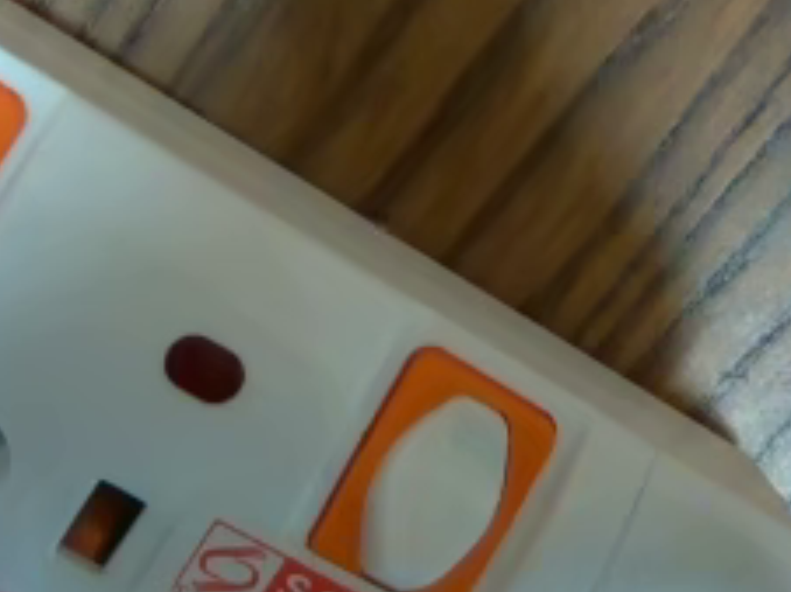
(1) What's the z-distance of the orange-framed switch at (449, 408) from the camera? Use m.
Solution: ~0.102 m
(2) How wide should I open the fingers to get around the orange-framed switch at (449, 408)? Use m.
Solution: ~0.016 m
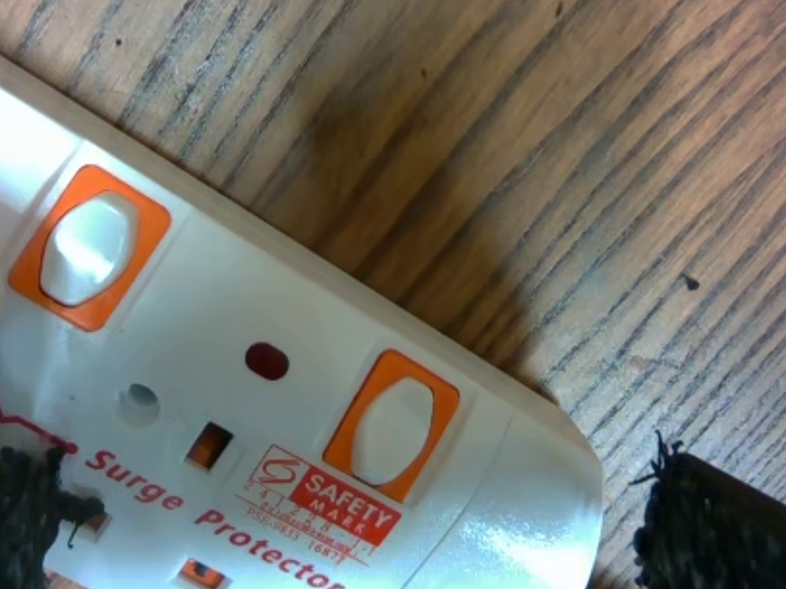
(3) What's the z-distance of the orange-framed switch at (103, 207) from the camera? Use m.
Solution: ~0.095 m
